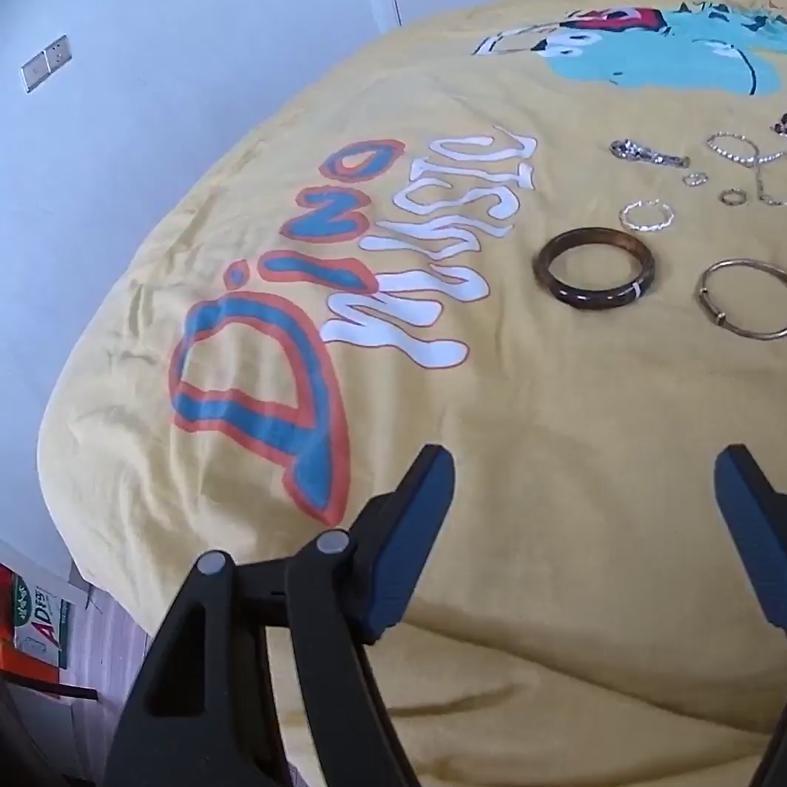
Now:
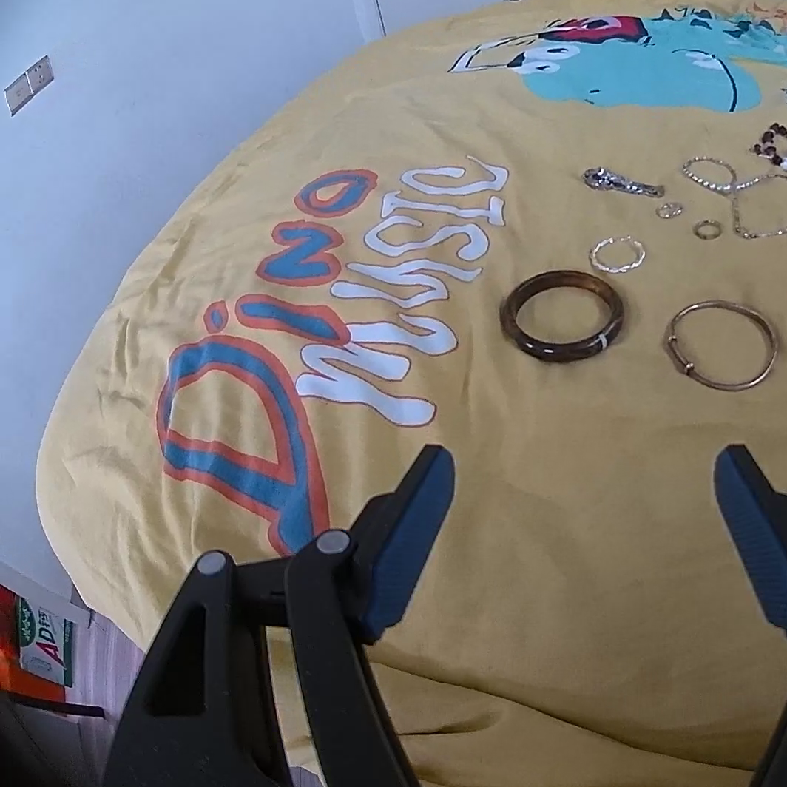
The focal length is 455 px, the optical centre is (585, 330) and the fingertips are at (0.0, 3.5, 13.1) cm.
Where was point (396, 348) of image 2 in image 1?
[427, 294]
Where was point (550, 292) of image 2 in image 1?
[582, 248]
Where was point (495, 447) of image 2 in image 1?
[528, 389]
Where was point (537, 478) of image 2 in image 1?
[571, 419]
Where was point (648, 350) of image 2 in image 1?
[680, 300]
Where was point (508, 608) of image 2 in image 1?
[542, 547]
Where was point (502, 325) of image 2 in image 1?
[535, 275]
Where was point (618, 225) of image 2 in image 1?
[646, 190]
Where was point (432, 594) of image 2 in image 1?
[462, 534]
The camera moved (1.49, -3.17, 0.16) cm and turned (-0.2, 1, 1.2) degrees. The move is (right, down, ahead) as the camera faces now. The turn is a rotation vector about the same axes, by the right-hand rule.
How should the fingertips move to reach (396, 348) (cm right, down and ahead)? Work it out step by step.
Match in image 1: (427, 294)
Lens distortion: small
Corrected for the turn = (427, 294) rotated by (0.2, -1, -1.2) degrees = (417, 296)
Parallax in y = 296 − 348 = -52 px
Pixels from centre = 296 − 330 = -34 px
Depth = (focal length × move down − pixels from centre × move ahead) / parallax = (455 × (-3.17) − (-34) × 0.16) / (-52) = (-1442.35 − (-5.44)) / (-52) = -1436.91 / (-52) = 27.6 cm
Right of the camera ≈ -12.2 cm
Down from the camera ≈ 1.2 cm
Offset = (right, down, depth) − fingertips = (-12.2, 1.2, 27.6) − (0.0, 3.5, 13.1) = (-12.2, -2.3, 14.5) cm
Would closing now pinch that exact spot? no
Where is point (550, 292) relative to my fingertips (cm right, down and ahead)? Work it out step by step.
Match in image 1: (582, 248)
Lens distortion: small
Corrected for the turn = (582, 248) rotated by (0.2, -1, -1.2) degrees = (572, 246)
Parallax in y = 246 − 292 = -46 px
Pixels from centre = 246 − 330 = -84 px
Depth = (focal length × move down − pixels from centre × move ahead) / parallax = (455 × (-3.17) − (-84) × 0.16) / (-46) = (-1442.35 − (-13.44)) / (-46) = -1428.91 / (-46) = 31.1 cm
Right of the camera = (x − centre x) × depth / focal length = (550 − 585) × 31.1 / 455 = -2.4 cm
Down from the camera = (y − centre y) × depth / focal length = (292 − 330) × 31.1 / 455 = -2.6 cm
Offset = (right, down, depth) − fingertips = (-2.4, -2.6, 31.1) − (0.0, 3.5, 13.1) = (-2.4, -6.1, 18.0) cm
Would closing now pinch that exact spot? no
